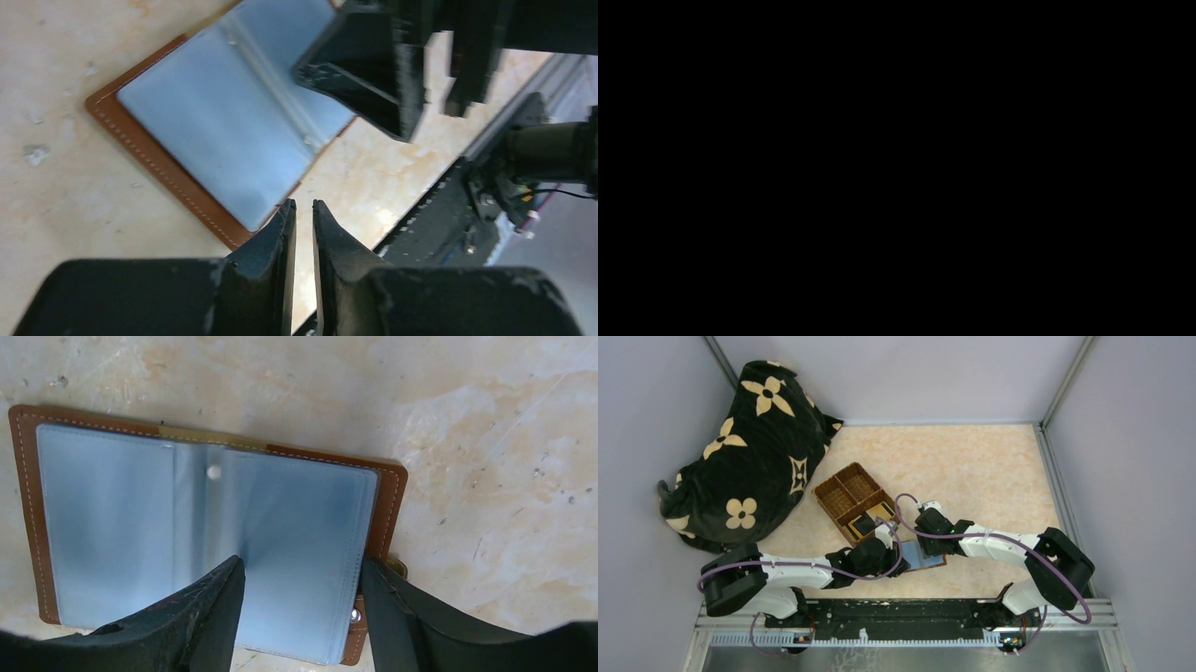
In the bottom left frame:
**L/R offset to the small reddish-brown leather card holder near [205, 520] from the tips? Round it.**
Left by 4 centimetres

